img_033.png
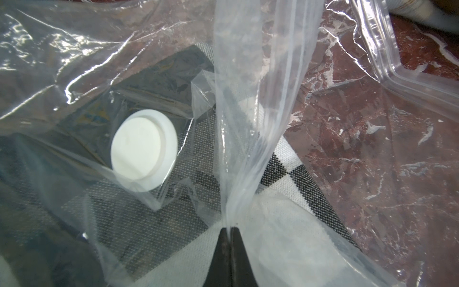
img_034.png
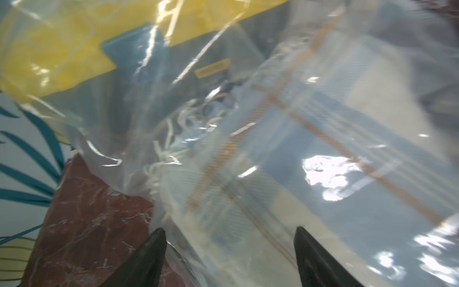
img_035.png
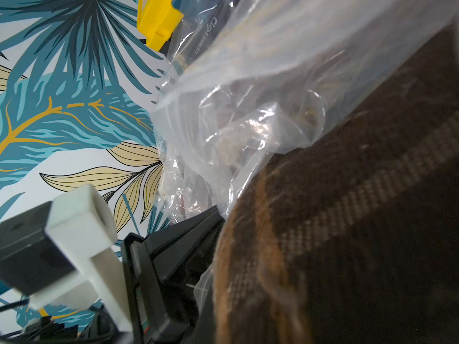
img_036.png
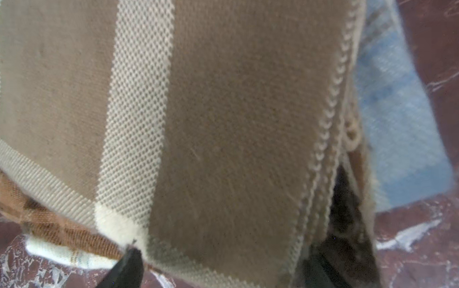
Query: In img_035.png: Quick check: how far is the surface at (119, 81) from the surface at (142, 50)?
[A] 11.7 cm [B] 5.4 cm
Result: A
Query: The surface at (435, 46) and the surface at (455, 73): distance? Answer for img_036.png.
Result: 1.6 cm.
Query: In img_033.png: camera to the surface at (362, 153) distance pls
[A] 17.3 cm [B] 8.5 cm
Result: A
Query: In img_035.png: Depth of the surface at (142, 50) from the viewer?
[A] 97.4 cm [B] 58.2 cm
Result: B
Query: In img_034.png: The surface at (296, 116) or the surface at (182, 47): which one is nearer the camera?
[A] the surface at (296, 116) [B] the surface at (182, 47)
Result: A
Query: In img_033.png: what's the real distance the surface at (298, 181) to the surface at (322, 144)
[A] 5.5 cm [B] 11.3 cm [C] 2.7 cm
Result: A
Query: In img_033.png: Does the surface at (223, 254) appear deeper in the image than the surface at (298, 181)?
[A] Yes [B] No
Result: B
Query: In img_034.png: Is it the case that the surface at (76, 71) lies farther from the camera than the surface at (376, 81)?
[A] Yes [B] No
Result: A
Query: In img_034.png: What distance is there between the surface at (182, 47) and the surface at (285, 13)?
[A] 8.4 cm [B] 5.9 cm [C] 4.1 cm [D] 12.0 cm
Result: D
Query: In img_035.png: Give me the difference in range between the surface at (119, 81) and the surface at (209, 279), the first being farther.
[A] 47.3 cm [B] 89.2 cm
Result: A
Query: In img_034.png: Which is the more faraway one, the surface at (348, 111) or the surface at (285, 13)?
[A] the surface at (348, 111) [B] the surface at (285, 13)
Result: B
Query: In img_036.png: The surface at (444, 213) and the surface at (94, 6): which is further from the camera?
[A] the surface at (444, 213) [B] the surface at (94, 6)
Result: A
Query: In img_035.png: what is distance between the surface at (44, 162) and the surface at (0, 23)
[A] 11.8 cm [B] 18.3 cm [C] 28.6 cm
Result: C
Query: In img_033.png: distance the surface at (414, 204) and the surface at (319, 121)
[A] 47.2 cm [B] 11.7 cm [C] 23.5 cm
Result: B
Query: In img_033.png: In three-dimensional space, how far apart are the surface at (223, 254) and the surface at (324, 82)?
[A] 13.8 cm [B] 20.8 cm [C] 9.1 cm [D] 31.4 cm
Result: B
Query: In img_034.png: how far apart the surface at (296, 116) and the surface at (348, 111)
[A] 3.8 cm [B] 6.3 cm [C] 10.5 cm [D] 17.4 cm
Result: A
